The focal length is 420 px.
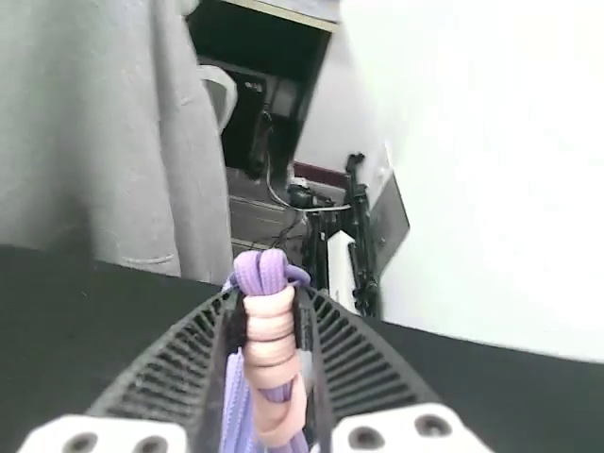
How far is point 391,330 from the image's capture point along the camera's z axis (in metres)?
0.436

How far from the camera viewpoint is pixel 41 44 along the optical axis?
1.332ft

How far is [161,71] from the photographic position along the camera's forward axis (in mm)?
470

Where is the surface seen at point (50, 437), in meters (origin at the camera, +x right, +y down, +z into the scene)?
(-0.043, 0.035, 0.070)

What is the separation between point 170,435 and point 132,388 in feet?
0.061

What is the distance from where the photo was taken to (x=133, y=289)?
0.399m

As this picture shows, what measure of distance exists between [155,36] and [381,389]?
472 mm

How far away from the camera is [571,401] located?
433 mm

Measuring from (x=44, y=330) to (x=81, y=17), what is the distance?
0.291 metres

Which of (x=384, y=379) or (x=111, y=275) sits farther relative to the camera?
(x=111, y=275)

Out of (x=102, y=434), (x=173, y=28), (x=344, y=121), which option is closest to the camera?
(x=102, y=434)

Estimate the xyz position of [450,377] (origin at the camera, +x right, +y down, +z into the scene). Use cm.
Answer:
(13.8, 14.6, 41.7)

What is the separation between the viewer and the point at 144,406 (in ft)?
0.269

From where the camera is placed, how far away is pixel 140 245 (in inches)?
19.44

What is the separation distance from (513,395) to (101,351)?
384 millimetres

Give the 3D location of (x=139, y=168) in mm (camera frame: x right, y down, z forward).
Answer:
(-188, -65, 472)

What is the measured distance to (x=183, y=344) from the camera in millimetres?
100

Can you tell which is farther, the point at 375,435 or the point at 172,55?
the point at 172,55

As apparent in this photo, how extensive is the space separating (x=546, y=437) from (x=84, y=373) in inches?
16.26

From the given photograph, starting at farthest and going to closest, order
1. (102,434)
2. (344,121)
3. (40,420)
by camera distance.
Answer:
(344,121) → (40,420) → (102,434)

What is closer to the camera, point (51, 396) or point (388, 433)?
point (388, 433)

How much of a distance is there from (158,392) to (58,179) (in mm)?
463

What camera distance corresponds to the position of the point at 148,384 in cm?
8.8
